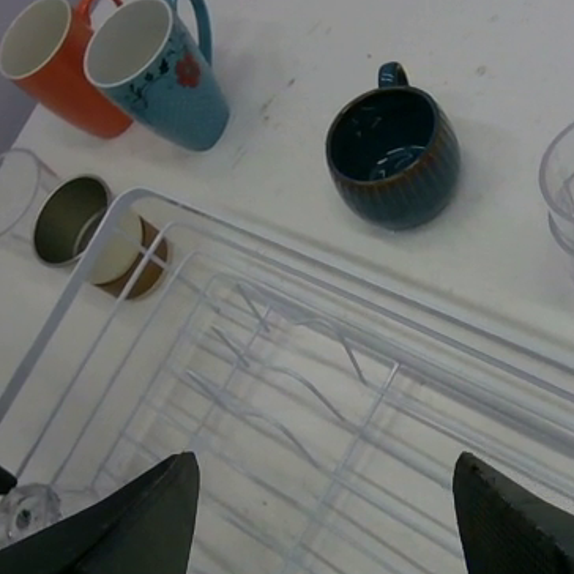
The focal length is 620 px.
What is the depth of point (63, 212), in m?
0.493
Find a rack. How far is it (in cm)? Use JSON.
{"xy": [327, 395], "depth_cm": 42.6}
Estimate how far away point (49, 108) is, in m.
0.552
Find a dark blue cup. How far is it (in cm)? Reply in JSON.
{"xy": [390, 142], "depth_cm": 44.1}
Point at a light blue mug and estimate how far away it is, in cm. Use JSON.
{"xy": [183, 109], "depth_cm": 48.8}
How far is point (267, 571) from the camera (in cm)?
40.7
